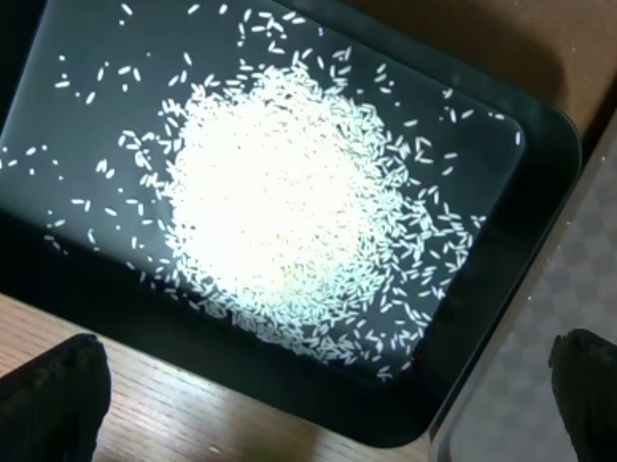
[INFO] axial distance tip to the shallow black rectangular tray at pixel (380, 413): 12.3cm.
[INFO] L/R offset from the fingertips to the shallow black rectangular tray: Right 2.9cm.
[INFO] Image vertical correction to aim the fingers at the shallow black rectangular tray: Down.
